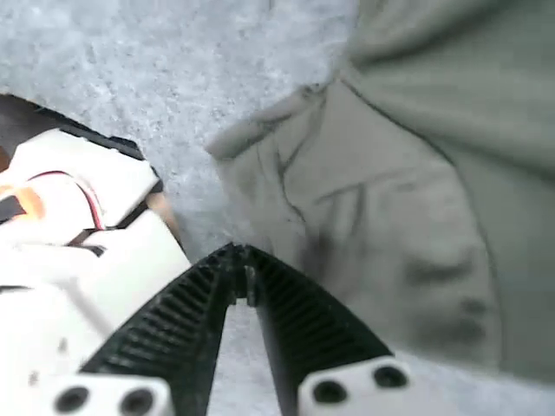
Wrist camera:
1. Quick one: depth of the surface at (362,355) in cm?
Looks like 8.5 centimeters.
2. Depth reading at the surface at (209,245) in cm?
It's roughly 18.1 centimeters from the lens.
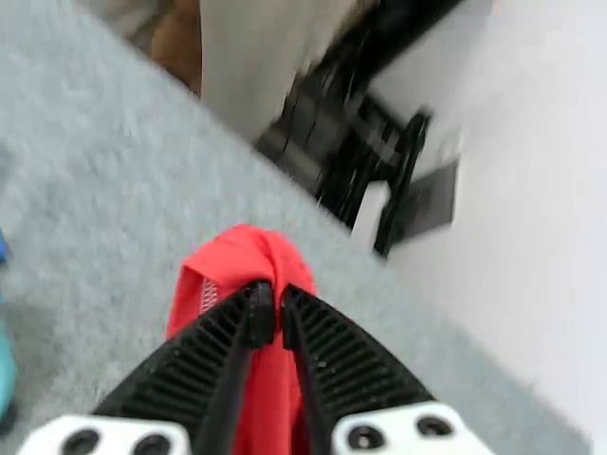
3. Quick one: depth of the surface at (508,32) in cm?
Looks like 109.6 centimeters.
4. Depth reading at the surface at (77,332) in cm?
It's roughly 33.6 centimeters from the lens.
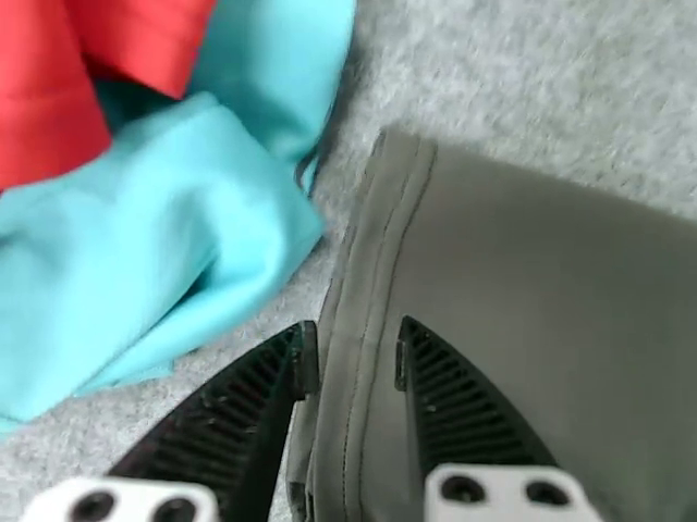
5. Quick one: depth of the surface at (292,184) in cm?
Looks like 13.3 centimeters.
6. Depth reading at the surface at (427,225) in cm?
It's roughly 15.7 centimeters from the lens.
